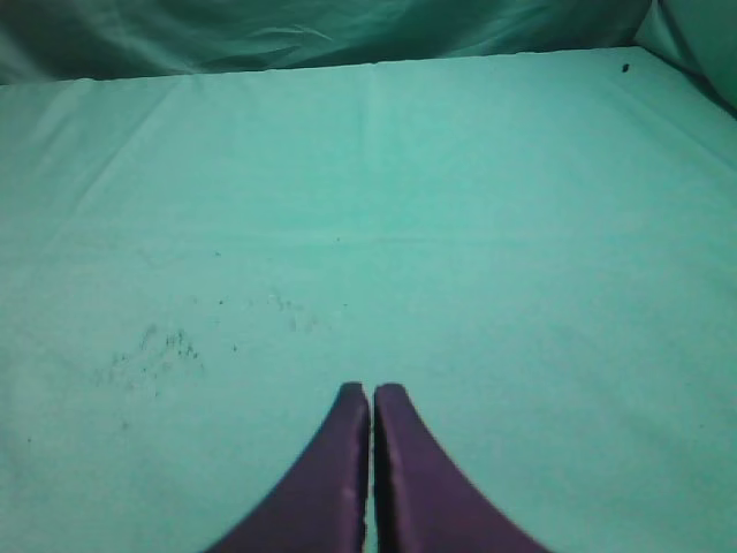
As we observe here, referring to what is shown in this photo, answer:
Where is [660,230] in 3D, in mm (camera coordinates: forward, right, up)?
(378, 192, 17)

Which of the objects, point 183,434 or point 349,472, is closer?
point 349,472

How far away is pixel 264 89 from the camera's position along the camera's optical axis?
0.636 meters

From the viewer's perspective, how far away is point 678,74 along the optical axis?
575 mm

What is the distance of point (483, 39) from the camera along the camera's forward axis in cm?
67.6

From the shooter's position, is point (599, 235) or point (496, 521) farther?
point (599, 235)

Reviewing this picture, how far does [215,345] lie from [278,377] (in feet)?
0.157

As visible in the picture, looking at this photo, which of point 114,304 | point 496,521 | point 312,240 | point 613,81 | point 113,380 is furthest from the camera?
point 613,81

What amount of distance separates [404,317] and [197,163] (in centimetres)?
27.7

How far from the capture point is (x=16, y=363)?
1.084 feet

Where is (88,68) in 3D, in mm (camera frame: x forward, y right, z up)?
(734, -365, 242)

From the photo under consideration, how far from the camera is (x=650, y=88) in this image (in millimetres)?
555

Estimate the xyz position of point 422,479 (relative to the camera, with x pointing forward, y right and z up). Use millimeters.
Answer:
(79, 7, -31)

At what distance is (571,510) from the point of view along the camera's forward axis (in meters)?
0.235

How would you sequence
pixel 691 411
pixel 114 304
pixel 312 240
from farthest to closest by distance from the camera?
1. pixel 312 240
2. pixel 114 304
3. pixel 691 411

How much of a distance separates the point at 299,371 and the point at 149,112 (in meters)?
0.424

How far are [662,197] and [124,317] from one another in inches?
14.74

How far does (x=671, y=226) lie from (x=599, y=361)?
0.459 ft

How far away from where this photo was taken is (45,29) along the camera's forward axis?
708 millimetres

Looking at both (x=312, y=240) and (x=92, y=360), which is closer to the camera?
(x=92, y=360)

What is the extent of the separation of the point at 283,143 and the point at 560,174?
0.810 ft

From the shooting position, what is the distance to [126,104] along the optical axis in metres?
0.635

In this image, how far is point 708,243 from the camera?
363 millimetres
